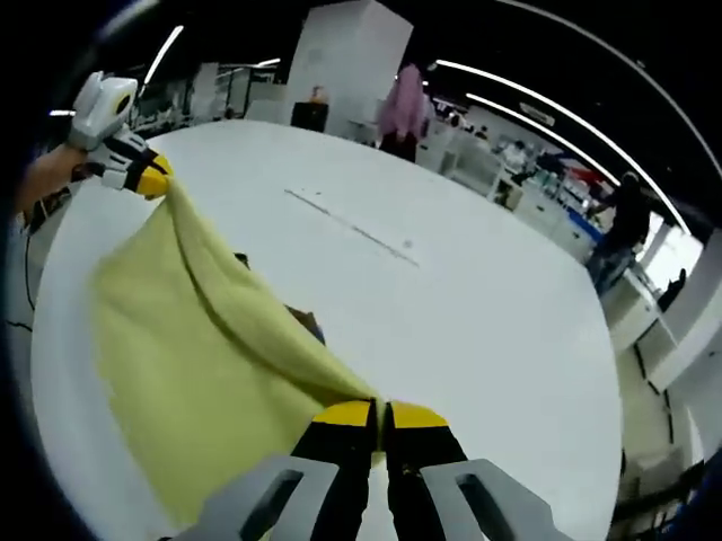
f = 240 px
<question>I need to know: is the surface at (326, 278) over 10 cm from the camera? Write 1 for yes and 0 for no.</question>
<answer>1</answer>
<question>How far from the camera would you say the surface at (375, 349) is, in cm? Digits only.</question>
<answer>20.8</answer>
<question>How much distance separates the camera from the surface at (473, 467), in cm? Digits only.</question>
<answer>5.1</answer>
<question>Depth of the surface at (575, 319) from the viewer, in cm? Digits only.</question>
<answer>33.8</answer>
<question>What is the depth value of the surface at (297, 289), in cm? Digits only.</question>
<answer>23.7</answer>
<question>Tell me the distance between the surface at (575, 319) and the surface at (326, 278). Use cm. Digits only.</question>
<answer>45.0</answer>
